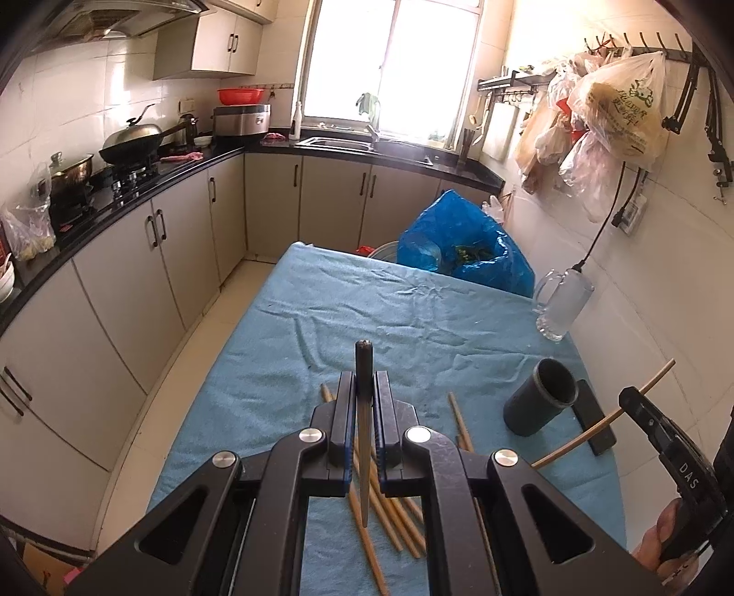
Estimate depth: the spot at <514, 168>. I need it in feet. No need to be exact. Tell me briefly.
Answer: 4 feet.
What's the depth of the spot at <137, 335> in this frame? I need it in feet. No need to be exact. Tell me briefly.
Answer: Roughly 3 feet.
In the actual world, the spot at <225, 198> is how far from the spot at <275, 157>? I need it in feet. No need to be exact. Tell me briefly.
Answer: It's about 1 foot.
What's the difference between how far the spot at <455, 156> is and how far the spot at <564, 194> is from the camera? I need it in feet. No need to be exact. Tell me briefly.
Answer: Roughly 3 feet farther from the camera.
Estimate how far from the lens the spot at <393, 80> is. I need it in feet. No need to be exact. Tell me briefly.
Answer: About 5 feet from the camera.
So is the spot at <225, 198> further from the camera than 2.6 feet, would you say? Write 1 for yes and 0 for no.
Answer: 1
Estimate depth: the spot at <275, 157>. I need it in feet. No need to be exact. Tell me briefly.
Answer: It's about 4 feet away.
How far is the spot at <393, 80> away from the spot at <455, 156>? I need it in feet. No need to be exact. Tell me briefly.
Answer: approx 2 feet
